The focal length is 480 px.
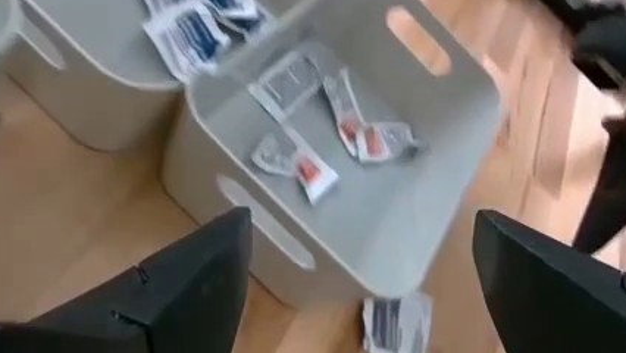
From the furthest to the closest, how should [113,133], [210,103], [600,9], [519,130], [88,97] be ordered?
[600,9] > [519,130] > [210,103] > [113,133] > [88,97]

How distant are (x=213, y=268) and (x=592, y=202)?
0.785 ft

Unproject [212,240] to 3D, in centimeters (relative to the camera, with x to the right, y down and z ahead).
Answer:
(-1.8, 1.2, 8.9)

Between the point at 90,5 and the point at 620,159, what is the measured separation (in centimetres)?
31.0

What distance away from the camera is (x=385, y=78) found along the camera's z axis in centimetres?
35.7

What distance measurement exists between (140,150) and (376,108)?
0.181 meters

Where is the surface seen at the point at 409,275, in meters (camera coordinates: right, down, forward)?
(0.046, 0.047, 0.226)

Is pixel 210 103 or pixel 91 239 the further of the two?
pixel 210 103

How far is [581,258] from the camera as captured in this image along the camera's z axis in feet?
0.262

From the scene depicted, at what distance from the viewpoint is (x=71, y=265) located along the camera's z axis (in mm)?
225

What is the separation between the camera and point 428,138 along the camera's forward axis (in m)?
0.358

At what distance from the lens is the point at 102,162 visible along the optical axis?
9.83 inches

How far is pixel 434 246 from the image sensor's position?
233 millimetres

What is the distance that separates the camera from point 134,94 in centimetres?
19.1

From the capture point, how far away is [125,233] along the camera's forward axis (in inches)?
9.55

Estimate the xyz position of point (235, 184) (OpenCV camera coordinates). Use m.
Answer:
(-0.033, 0.003, 0.209)

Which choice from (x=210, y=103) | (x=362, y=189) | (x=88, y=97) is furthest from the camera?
(x=362, y=189)

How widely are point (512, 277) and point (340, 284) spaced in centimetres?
13.2

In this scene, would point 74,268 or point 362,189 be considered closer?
point 74,268

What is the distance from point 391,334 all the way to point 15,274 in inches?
8.05

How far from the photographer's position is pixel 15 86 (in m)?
0.241

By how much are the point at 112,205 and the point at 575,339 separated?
223 mm

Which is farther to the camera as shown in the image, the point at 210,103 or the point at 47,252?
the point at 210,103
